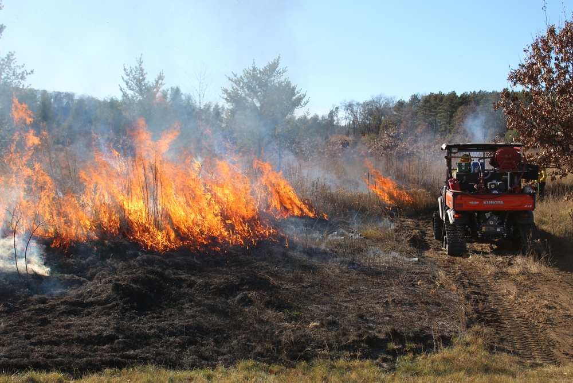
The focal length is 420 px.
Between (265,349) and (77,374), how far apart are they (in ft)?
6.64

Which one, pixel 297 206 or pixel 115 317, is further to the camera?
pixel 297 206

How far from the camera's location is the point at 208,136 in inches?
712

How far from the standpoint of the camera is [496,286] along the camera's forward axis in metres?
7.73

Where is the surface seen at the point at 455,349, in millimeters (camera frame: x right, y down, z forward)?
(1997, 1871, 5020)

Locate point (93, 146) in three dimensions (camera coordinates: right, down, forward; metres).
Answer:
(-7.70, -1.80, 16.89)

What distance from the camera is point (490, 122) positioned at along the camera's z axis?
3225 centimetres

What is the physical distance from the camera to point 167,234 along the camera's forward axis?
9.52 meters

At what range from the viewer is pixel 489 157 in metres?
10.3

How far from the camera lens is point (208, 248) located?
9195mm

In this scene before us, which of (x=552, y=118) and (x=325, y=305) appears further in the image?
(x=552, y=118)

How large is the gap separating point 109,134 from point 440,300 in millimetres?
16052

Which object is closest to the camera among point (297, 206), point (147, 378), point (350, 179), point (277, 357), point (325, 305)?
point (147, 378)

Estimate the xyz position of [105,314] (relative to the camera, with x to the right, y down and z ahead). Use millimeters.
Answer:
(-2425, 1647, 5672)

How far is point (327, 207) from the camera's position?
14.3 meters

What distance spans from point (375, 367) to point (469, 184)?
6.32 m

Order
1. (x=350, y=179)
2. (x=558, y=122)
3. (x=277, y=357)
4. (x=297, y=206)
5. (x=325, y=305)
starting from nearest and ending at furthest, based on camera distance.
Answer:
(x=277, y=357), (x=325, y=305), (x=558, y=122), (x=297, y=206), (x=350, y=179)

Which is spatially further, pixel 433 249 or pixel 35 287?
pixel 433 249

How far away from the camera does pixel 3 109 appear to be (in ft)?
46.0

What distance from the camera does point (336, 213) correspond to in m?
14.2

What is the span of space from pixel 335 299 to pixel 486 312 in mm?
2276

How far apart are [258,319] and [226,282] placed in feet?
4.46

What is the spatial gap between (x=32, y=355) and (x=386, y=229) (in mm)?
9809
